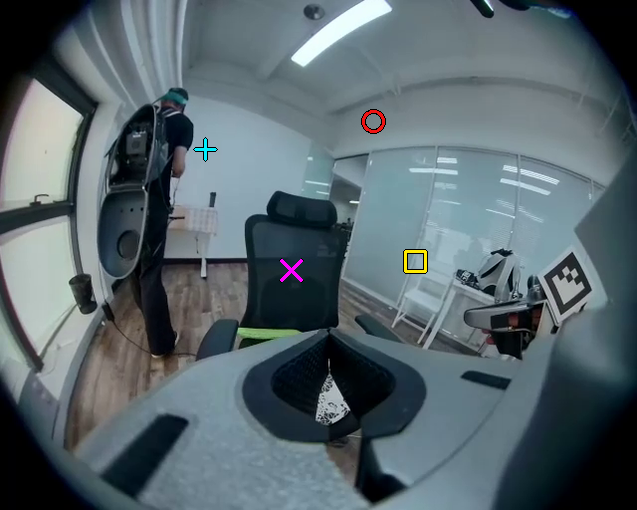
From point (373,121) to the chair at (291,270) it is 310 cm.
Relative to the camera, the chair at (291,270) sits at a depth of 70 cm.
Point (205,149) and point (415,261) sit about 324 cm from each other.
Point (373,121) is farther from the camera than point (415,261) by 31 cm.
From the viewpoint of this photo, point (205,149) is 150 cm away.
